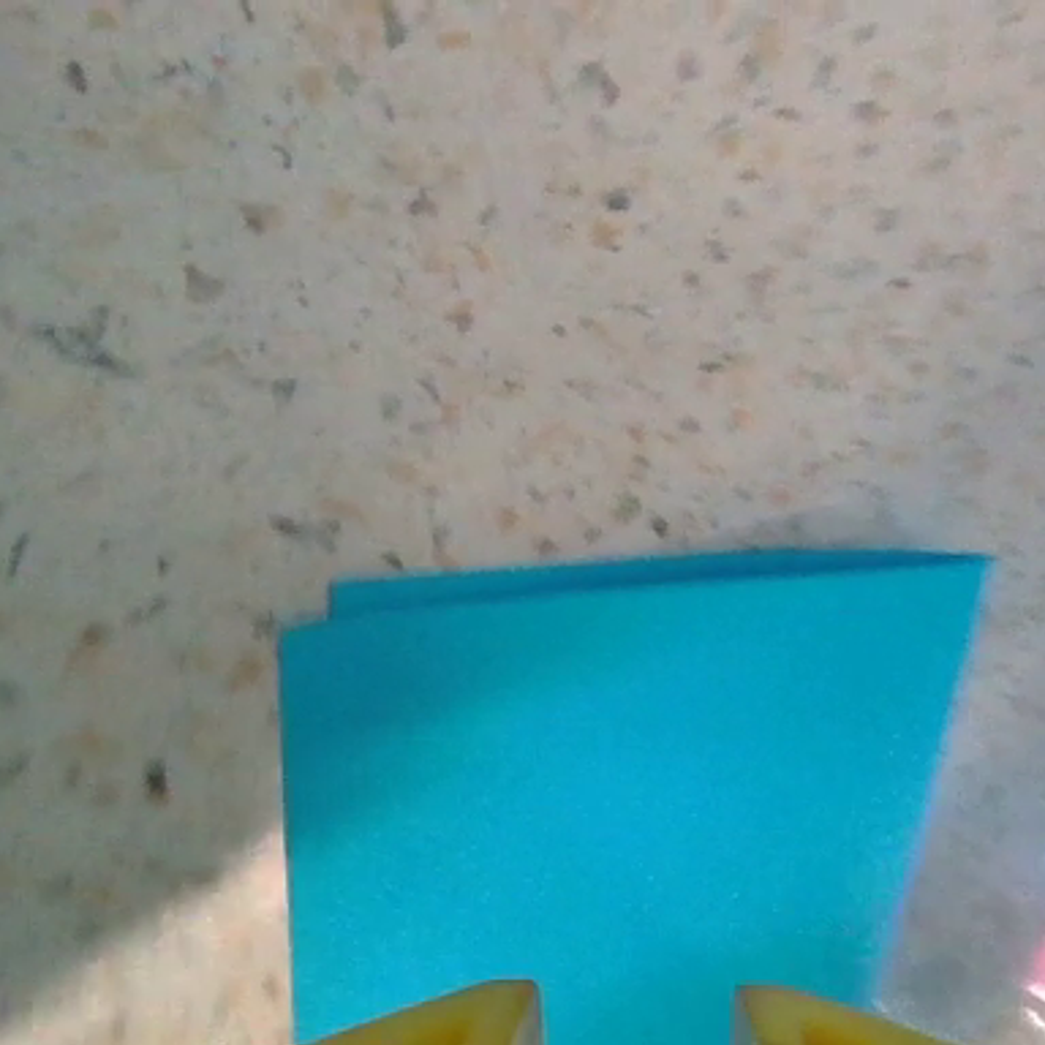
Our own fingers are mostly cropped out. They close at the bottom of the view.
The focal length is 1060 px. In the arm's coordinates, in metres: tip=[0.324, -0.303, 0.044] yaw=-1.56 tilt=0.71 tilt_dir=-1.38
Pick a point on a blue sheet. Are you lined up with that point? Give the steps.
Blue sheet: pixel (629, 787)
Spot straight below the gripper: (441, 879)
Gap right in the picture: about 0.026 m
Gap up in the picture: about 0.004 m
Picture right, in the arm's axes = (cos(yaw), sin(yaw)) = (cos(-1.56), sin(-1.56)) = (0.011, -1.000)
Picture up, in the arm's axes = (-sin(yaw), cos(yaw)) = (1.000, 0.011)
Move = gap right * picture right + gap up * picture up = 0.026 * (0.011, -1.000) + 0.004 * (1.000, 0.011) = (0.004, -0.026) m
Goal = tip + move = (0.324, -0.303) + (0.004, -0.026) = (0.328, -0.329) m
Length of the move = sqrt(0.004^2 + (-0.026)^2) = 0.026 m
Lined up (within 0.02 m)? 0.026 >= 0.02, so no
